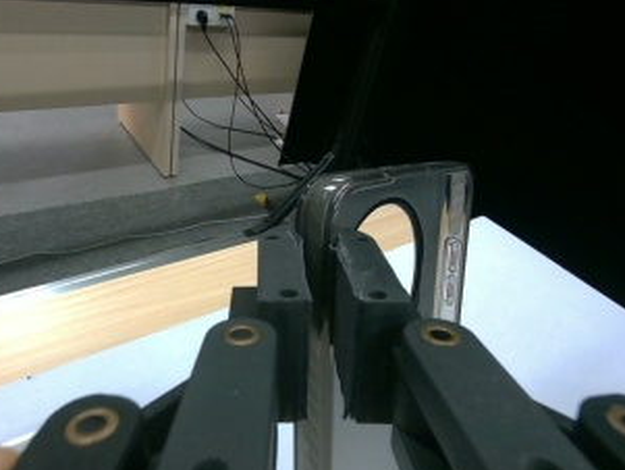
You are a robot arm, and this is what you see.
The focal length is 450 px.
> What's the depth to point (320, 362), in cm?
Looks like 11.0 centimetres.
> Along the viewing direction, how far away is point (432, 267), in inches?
Maybe 6.3 inches.
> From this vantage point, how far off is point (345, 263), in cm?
The camera is 9.2 centimetres from point (345, 263).
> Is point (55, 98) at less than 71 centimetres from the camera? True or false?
False.
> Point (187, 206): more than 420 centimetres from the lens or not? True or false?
False.
